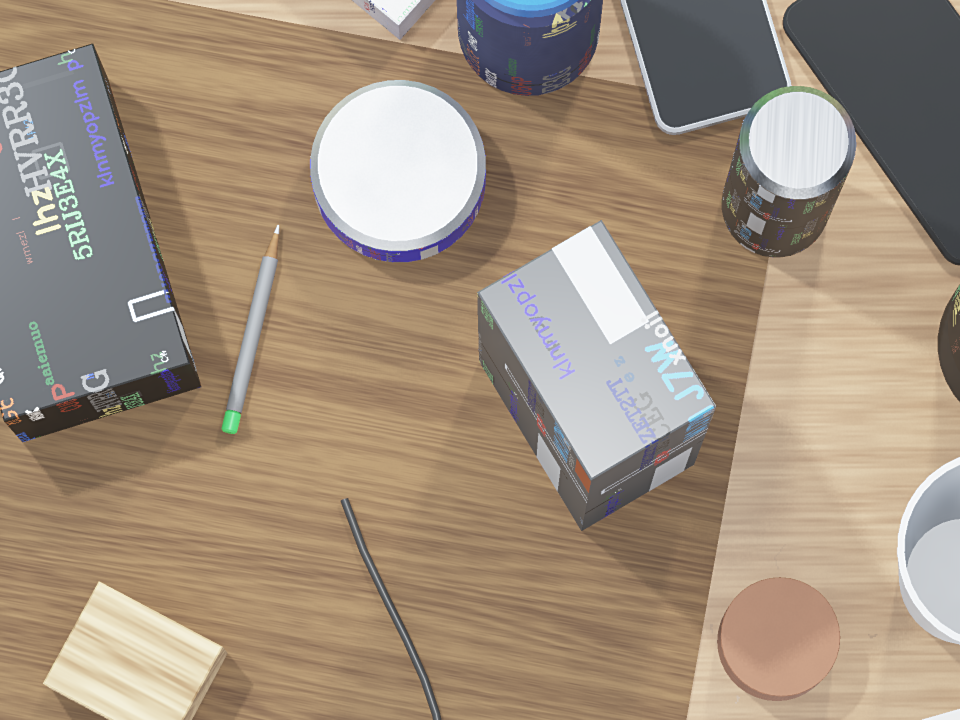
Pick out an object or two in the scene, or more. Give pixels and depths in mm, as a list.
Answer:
- pen (251, 337): 1648 mm

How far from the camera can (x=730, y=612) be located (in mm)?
1604

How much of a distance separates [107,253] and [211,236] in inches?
3.21

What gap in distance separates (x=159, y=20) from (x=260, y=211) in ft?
0.361

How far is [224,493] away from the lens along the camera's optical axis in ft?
5.386

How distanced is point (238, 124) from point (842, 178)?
1.043ft

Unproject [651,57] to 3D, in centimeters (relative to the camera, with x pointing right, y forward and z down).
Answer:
(8.5, 167.2, -14.9)

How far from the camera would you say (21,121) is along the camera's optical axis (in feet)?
5.277

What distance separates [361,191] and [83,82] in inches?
5.61

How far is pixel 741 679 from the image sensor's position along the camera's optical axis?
1.598 meters

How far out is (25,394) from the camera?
158.5 centimetres

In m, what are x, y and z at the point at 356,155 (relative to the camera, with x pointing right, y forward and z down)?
(-0.060, 1.636, -0.099)

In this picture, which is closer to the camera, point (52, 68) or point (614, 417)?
point (614, 417)

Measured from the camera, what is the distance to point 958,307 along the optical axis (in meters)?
1.580

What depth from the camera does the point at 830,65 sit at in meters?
1.672

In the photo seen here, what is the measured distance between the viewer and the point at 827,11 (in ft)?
5.501
